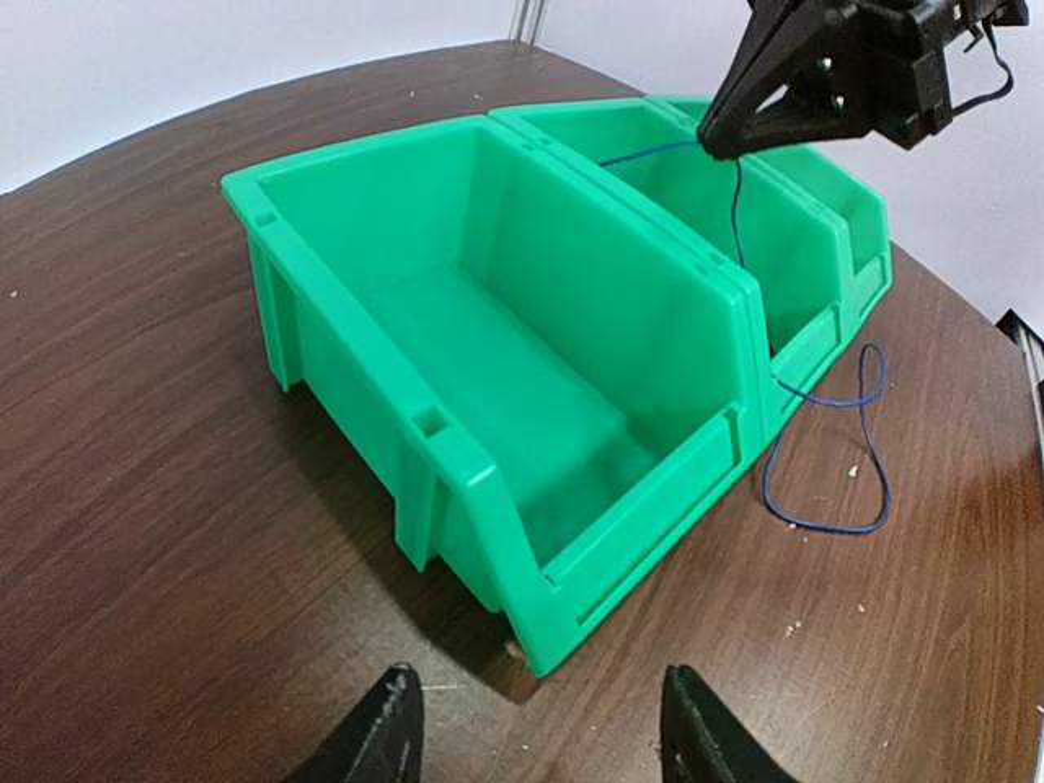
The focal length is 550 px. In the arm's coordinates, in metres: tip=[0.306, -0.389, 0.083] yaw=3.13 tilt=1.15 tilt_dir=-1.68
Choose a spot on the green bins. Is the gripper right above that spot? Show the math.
Green bins: at (351, 157)
Going straight down, the gripper lands at: (491, 732)
Error right in the picture ≈ -0.075 m
Error up in the picture ≈ 0.165 m
Picture right, in the arm's axes = (cos(yaw), sin(yaw)) = (cos(3.13), sin(3.13)) = (-1.000, 0.012)
Picture up, in the arm's axes = (-sin(yaw), cos(yaw)) = (-0.012, -1.000)
Move = error right × picture right + error up × picture up = -0.075 × (-1.000, 0.012) + 0.165 × (-0.012, -1.000) = (0.073, -0.166) m
Target = tip + move = (0.306, -0.389) + (0.073, -0.166) = (0.379, -0.555) m
Distance to move = √(0.073² + (-0.166)²) = 0.181 m
Lined up (within 0.02 m)? 0.181 ≥ 0.02, so no
